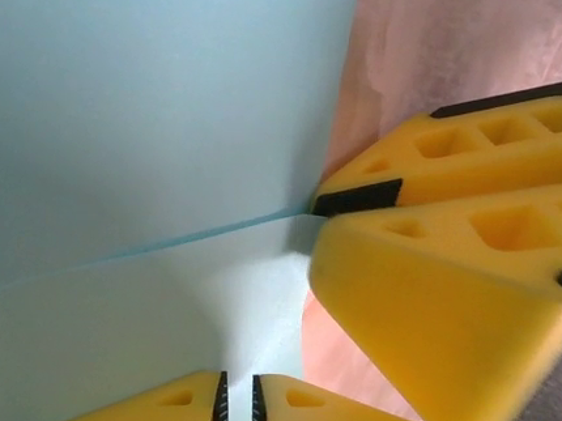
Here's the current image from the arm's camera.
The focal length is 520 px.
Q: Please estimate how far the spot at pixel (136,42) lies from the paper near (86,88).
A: 0.8 cm.
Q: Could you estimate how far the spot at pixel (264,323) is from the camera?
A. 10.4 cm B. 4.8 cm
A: A
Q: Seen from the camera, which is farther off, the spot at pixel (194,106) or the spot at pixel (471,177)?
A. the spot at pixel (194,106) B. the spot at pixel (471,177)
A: B
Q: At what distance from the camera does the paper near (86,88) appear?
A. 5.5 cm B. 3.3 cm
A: A
